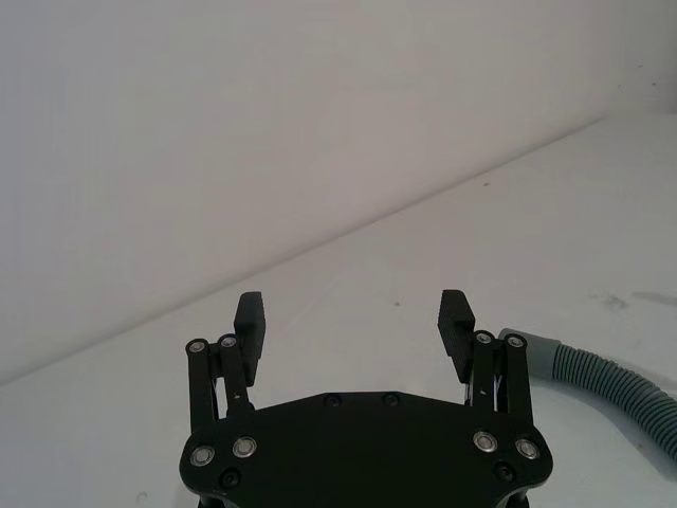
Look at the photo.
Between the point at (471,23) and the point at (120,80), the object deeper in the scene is the point at (471,23).
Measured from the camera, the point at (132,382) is 410 millimeters away.
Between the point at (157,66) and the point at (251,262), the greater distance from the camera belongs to the point at (251,262).
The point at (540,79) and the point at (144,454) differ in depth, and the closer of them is the point at (144,454).
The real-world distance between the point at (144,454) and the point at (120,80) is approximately 324 millimeters.
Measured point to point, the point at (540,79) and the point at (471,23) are 160 millimeters apart.
